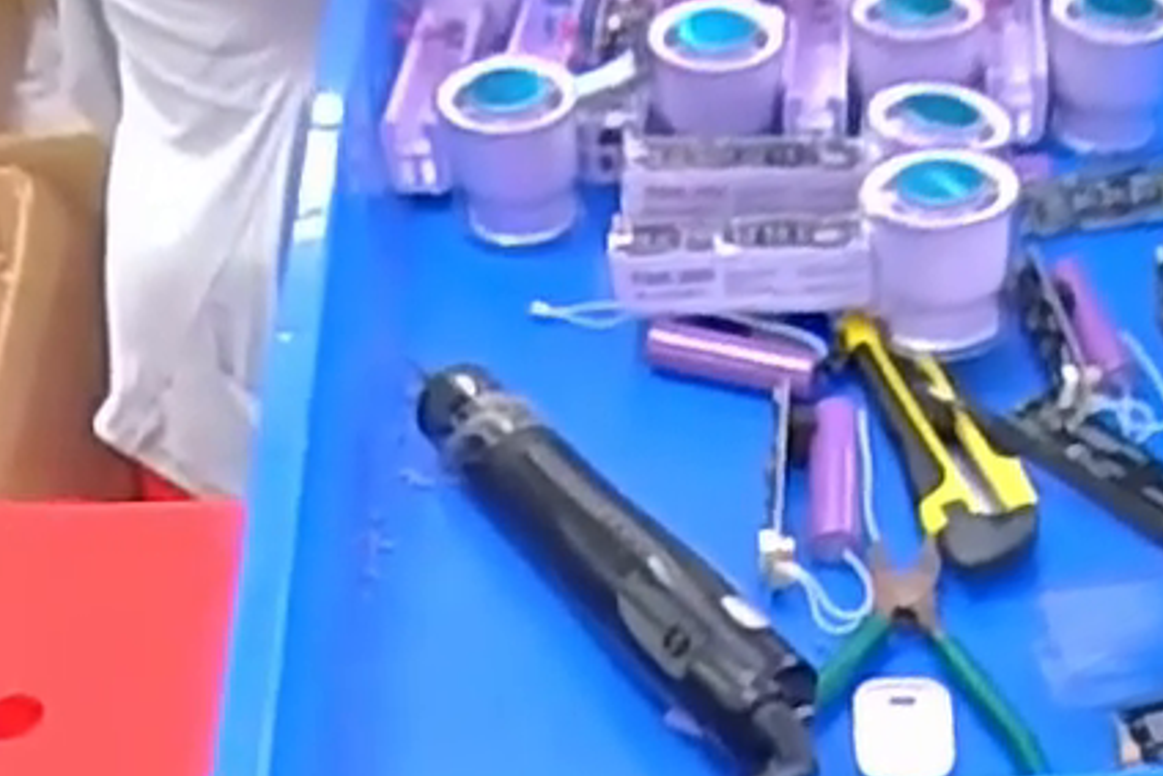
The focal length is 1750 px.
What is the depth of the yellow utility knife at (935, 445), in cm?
61.7
